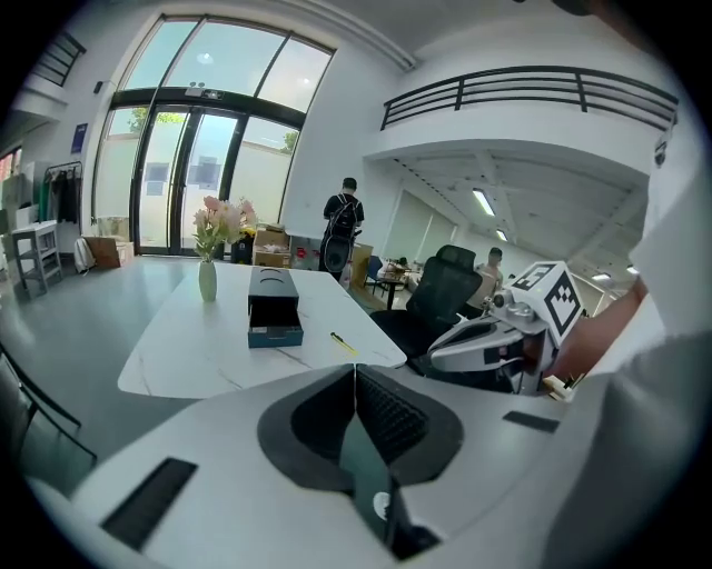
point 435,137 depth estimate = 158.4 centimetres
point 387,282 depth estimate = 134.7 centimetres
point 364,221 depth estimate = 340.5 centimetres
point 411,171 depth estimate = 340.4 centimetres
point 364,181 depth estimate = 300.5 centimetres
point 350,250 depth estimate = 220.3 centimetres
